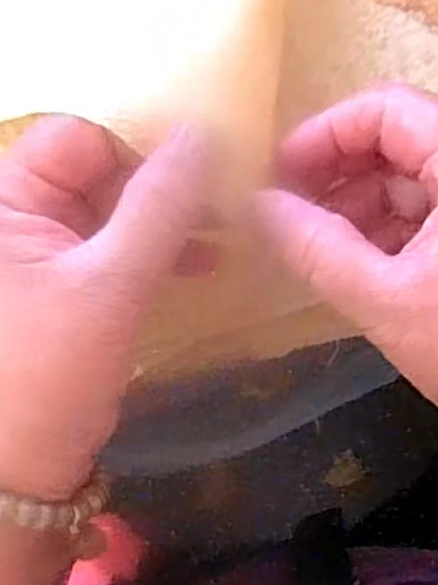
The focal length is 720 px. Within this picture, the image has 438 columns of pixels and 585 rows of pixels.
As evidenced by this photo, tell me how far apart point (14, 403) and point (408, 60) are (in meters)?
0.220

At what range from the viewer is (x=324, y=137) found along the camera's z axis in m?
0.252

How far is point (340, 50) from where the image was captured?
0.323 meters

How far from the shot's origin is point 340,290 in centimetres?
22.9

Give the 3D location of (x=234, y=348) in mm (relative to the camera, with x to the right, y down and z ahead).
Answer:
(7, 27, 336)

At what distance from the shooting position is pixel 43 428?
21.6 centimetres

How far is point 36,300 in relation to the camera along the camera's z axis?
215 mm

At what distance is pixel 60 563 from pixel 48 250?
0.340ft

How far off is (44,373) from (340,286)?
9.4cm

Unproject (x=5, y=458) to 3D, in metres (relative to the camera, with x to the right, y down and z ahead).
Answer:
(-0.064, 0.050, 0.216)

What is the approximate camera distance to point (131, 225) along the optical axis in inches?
8.64

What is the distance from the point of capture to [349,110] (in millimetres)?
248

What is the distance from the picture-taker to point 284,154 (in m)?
0.258

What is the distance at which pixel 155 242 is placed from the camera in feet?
0.727

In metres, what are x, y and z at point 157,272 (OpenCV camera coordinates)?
(-0.018, -0.005, 0.223)
